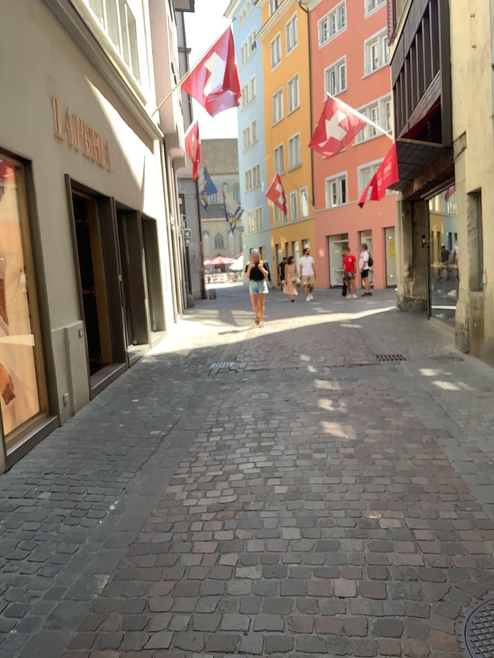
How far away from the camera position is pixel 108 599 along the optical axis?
2305mm

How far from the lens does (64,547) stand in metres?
2.77

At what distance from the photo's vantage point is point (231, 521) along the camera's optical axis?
2926 mm

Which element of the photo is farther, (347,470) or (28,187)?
(28,187)

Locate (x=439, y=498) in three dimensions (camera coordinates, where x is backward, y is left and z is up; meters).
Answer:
(-3.09, -1.07, -0.96)

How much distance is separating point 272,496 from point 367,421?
1.60 meters

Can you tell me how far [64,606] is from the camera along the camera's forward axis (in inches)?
90.0

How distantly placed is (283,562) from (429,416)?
2.54 metres

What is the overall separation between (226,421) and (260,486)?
148 cm

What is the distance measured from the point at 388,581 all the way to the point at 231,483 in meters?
1.33

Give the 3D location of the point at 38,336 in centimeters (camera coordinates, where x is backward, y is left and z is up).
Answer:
(-478, 181, -8)

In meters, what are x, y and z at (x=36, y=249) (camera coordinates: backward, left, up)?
(-4.80, 1.84, 0.67)

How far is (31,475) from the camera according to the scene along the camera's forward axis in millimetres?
3691

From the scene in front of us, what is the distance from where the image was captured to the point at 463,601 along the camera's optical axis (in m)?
2.18

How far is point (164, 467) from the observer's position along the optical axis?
3.81m

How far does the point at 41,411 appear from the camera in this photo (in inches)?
193

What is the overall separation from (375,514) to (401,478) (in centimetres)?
54

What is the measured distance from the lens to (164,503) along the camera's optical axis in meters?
3.21

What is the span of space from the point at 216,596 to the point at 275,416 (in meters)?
2.66
